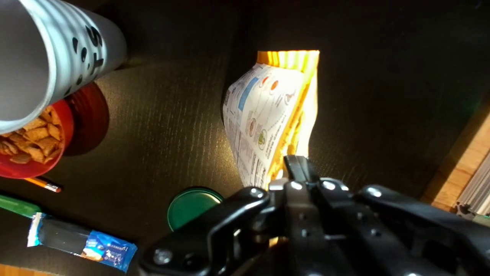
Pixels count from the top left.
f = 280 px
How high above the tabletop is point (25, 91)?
~113 millimeters
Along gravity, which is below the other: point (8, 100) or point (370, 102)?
point (370, 102)
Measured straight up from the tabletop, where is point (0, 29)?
~106 millimeters
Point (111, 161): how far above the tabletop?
~0 millimeters
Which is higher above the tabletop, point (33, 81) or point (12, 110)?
point (12, 110)
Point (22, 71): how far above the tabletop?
~97 millimeters
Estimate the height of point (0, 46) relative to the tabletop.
~105 millimeters
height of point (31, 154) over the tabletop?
~23 millimeters
